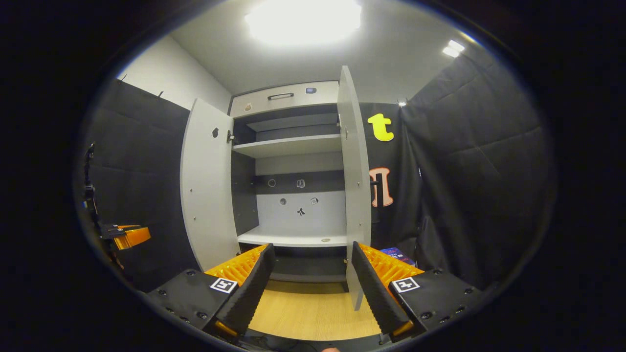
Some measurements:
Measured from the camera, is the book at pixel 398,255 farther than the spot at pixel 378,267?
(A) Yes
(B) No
A
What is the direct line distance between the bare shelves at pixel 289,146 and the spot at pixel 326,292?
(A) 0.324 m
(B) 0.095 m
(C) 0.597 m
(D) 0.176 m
A
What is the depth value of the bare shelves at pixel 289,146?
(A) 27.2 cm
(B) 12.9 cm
A
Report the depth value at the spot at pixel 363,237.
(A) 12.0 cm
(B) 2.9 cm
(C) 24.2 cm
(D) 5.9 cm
A
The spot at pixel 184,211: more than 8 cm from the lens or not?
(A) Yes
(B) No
A
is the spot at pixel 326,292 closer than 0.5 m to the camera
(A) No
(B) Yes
B
